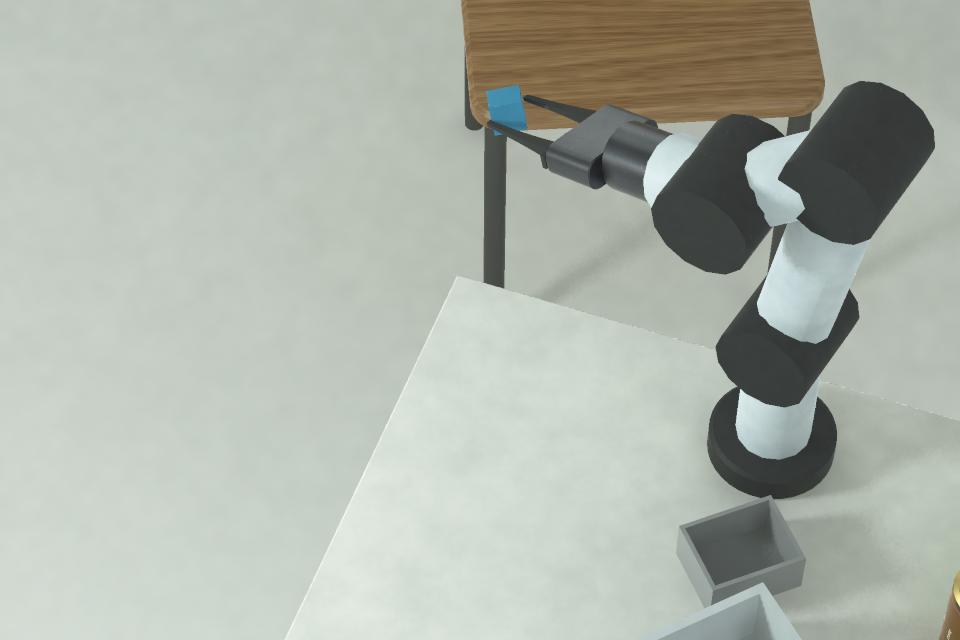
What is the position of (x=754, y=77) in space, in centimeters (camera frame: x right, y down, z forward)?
(33.9, -30.0, 342.2)

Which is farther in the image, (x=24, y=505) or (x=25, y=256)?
(x=25, y=256)

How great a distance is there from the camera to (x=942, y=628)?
265.2 cm

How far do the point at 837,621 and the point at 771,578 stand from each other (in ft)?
0.259

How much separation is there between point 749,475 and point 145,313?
1.262m

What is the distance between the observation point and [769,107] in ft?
11.152

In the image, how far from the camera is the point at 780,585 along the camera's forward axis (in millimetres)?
2700

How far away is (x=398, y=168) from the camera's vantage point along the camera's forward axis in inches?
154.93

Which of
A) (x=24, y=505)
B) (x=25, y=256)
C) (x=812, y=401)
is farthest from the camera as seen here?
(x=25, y=256)

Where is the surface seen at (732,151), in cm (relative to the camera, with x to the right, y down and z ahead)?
(22.3, -14.9, 244.6)

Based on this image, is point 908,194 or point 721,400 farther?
point 908,194

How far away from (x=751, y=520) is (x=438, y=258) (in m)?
1.180

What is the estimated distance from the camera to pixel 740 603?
2.621 m

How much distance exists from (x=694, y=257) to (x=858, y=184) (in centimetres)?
18.7

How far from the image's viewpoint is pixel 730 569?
8.941 feet

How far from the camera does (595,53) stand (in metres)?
3.446

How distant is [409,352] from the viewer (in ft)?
12.261
